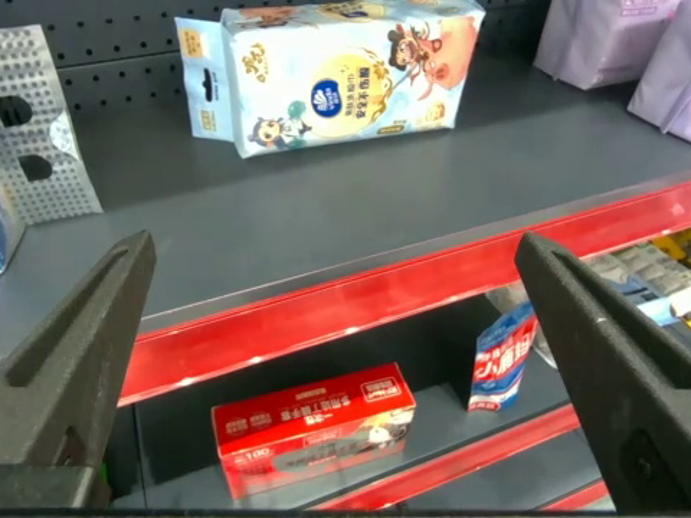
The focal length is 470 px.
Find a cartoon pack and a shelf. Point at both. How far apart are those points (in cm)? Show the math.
Cartoon pack: at (333, 72), depth ≈ 37.4 cm
Shelf: at (421, 187), depth ≈ 37.7 cm
Difference in the image plane ≈ 11.6 cm
Depth difference = 37.7 - 37.4 = 0.3 cm
Straight-line distance = sqrt(difference in the image plane^2 + depth difference^2) = sqrt(11.6^2 + 0.3^2) = 11.6 cm
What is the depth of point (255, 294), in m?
0.29
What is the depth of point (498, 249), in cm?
33.8
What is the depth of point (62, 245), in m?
0.34
